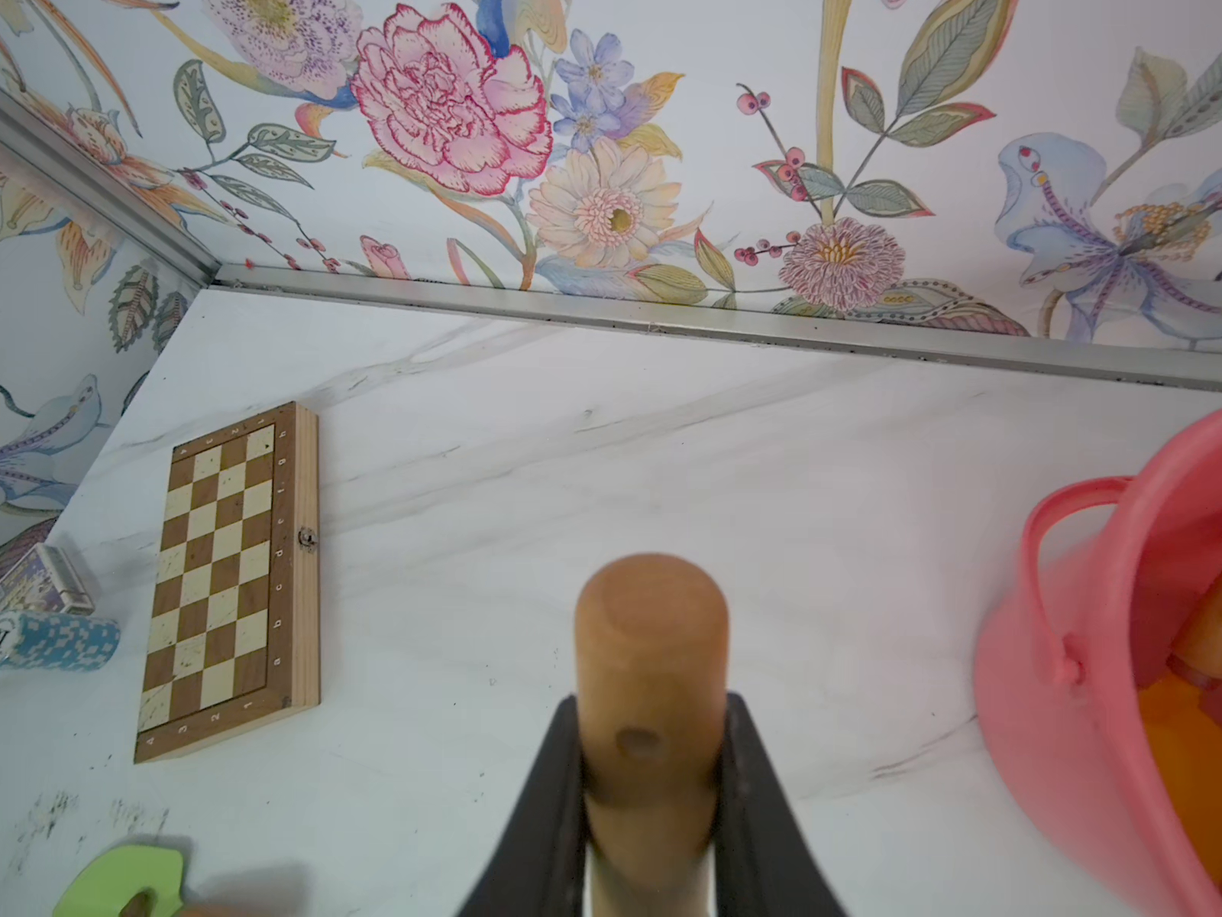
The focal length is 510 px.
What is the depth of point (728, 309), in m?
0.468
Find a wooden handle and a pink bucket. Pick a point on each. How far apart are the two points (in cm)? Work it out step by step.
Wooden handle: at (649, 609), depth ≈ 7.1 cm
Pink bucket: at (1077, 638), depth ≈ 17.0 cm
Gap across the image ≈ 14.8 cm
Depth gap = 17.0 - 7.1 = 9.9 cm
Straight-line distance = √(gap across the image² + depth gap²) = √(14.8² + 9.9²) = 17.8 cm
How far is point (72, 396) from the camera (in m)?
0.531
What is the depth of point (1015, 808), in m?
0.284
